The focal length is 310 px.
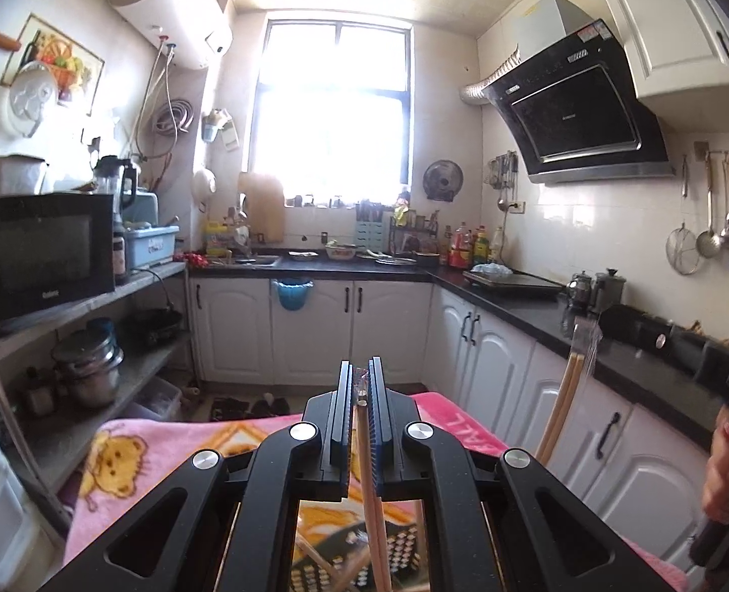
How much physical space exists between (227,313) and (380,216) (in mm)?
1147

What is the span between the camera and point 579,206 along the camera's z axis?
1.175 m

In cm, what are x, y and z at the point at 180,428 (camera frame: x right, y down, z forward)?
(-37.4, 27.0, 51.2)

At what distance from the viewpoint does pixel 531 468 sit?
61 mm

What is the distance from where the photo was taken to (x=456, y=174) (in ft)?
6.508

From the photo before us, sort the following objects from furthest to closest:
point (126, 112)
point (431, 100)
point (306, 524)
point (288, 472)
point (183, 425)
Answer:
point (431, 100) > point (126, 112) > point (183, 425) > point (306, 524) > point (288, 472)

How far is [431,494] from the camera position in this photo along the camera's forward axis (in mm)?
62

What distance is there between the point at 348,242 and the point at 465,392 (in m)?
1.214

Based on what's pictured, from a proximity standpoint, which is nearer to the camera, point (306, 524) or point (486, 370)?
point (306, 524)

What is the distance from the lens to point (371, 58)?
1883mm

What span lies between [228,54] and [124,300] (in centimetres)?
181.0

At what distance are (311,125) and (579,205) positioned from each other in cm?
175.6

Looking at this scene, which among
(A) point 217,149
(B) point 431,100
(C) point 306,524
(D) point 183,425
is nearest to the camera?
(C) point 306,524

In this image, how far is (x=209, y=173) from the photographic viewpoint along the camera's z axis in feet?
5.223

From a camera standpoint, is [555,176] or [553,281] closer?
[555,176]

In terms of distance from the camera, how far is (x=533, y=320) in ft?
2.737

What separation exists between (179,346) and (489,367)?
1.334 meters

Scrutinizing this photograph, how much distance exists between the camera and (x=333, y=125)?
1.949m

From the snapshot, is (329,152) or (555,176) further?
(329,152)

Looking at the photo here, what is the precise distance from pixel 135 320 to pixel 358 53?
7.704 ft

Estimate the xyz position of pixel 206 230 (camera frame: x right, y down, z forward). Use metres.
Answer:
(-1.010, -0.421, 1.779)

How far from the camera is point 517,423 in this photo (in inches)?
33.33

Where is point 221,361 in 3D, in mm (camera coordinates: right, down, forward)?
(-765, 349, 1517)
